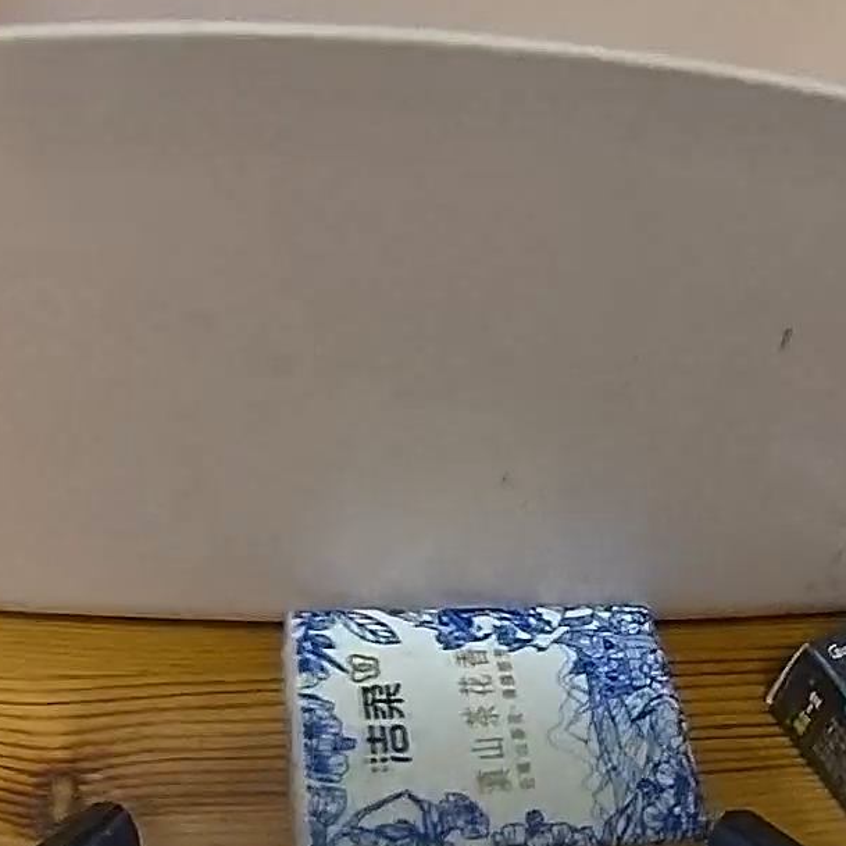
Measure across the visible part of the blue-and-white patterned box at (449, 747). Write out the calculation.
Physical size ≈ 6.2 cm
Edge pixels: (290, 759), (686, 731)
Size in pixels = √((686 - 290)² + (759 - 731)²) = 397 px
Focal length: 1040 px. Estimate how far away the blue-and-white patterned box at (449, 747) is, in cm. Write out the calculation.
Distance = focal length · physical size / size in pixels = 1040 · 6.2 / 397 = 16.2 cm
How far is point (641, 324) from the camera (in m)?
0.128
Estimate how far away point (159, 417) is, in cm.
13.7
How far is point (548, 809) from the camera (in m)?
0.149
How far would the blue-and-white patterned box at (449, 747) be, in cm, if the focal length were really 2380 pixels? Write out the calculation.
Distance = focal length · physical size / size in pixels = 2380 · 6.2 / 397 = 37.2 cm
